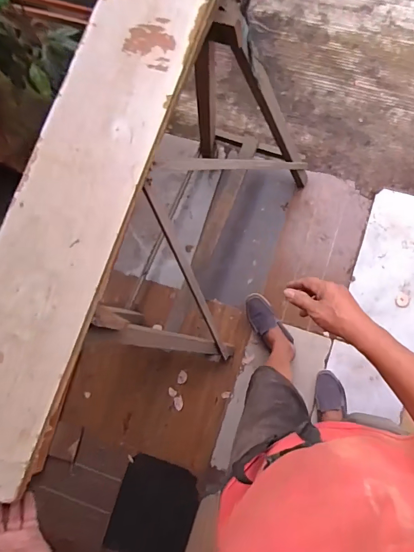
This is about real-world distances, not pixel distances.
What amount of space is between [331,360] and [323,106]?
108.1cm

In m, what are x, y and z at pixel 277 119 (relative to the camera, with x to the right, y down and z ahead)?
(0.223, -0.469, 1.102)

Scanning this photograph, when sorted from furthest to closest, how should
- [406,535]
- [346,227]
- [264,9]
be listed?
[264,9] → [346,227] → [406,535]

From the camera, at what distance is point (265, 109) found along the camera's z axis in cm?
101.4

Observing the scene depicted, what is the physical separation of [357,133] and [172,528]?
5.489ft

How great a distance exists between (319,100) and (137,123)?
1.224 meters

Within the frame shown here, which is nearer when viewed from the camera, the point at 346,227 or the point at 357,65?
the point at 346,227

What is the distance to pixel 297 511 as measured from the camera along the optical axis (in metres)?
0.345

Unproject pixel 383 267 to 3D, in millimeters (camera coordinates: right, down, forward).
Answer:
(694, -36, 1366)

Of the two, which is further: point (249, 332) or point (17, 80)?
point (249, 332)

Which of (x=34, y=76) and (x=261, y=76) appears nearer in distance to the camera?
(x=261, y=76)

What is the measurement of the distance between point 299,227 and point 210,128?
50.1 cm

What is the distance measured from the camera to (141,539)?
4.915ft

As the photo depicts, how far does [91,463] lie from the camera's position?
1592 millimetres

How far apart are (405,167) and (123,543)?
1808 mm

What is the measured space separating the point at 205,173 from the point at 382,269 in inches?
32.74

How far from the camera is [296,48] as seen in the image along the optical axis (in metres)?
1.690

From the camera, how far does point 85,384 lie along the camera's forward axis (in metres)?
1.654

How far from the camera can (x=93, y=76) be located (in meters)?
0.697

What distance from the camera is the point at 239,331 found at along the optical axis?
149.0 cm

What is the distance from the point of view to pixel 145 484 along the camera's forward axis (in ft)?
5.006

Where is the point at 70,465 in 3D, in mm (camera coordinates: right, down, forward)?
(-485, 720, 1600)

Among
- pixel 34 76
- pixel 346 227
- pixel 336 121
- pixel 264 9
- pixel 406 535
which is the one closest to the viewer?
pixel 406 535
